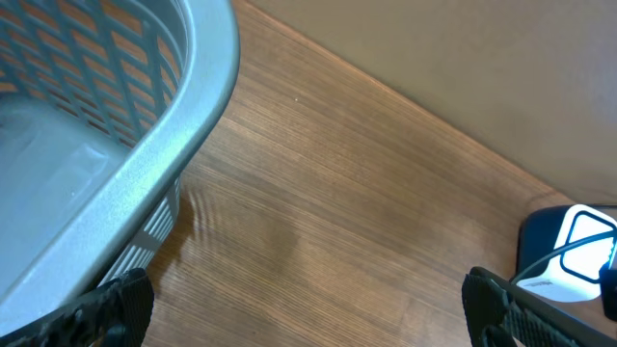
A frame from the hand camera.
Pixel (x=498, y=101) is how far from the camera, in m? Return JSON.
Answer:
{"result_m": 0.432}
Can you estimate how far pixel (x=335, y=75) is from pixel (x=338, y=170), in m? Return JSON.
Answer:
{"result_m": 0.154}
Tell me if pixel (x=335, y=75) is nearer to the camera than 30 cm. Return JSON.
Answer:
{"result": false}
